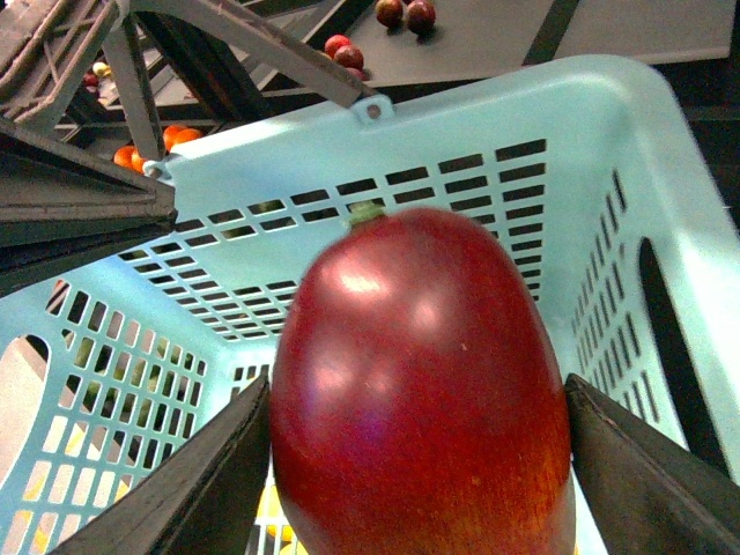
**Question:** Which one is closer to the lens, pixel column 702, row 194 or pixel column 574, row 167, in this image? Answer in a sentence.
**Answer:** Out of pixel column 702, row 194 and pixel column 574, row 167, closest to the camera is pixel column 702, row 194.

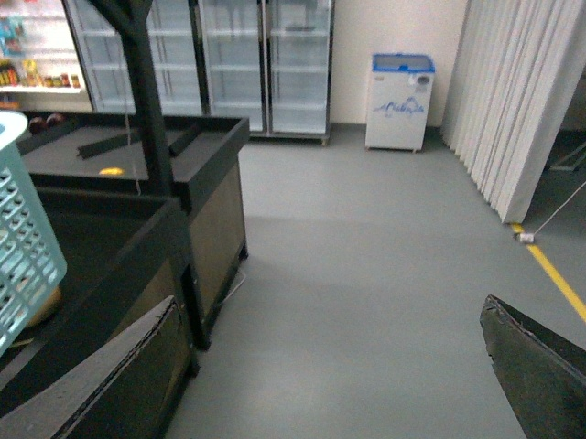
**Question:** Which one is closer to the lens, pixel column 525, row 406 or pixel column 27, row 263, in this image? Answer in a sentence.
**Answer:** Out of pixel column 525, row 406 and pixel column 27, row 263, closest to the camera is pixel column 525, row 406.

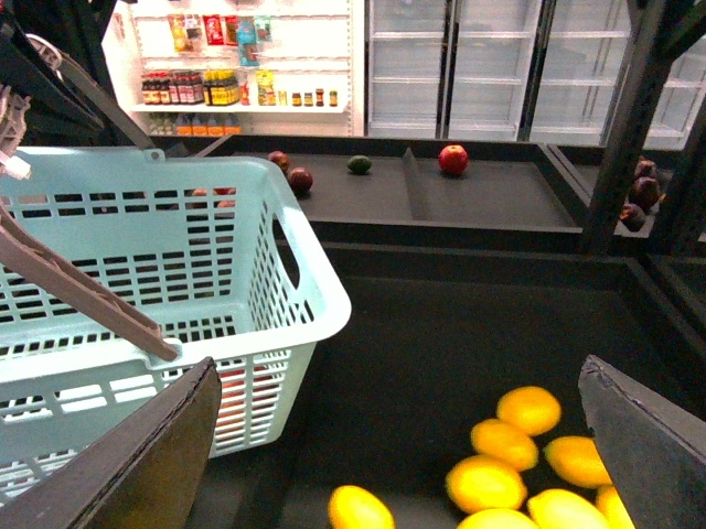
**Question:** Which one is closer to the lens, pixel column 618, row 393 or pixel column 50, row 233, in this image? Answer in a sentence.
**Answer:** Out of pixel column 618, row 393 and pixel column 50, row 233, closest to the camera is pixel column 618, row 393.

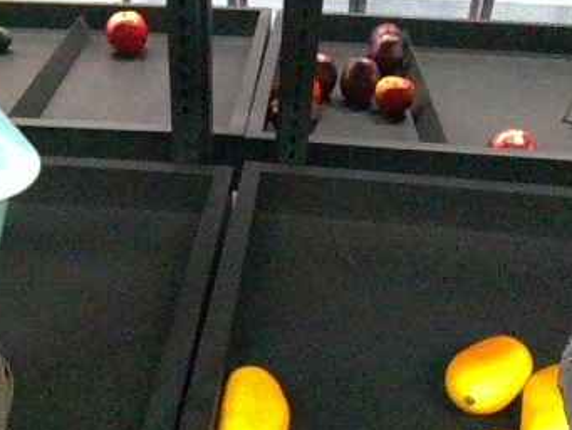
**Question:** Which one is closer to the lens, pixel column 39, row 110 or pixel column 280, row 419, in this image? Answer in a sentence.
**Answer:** Out of pixel column 39, row 110 and pixel column 280, row 419, closest to the camera is pixel column 280, row 419.

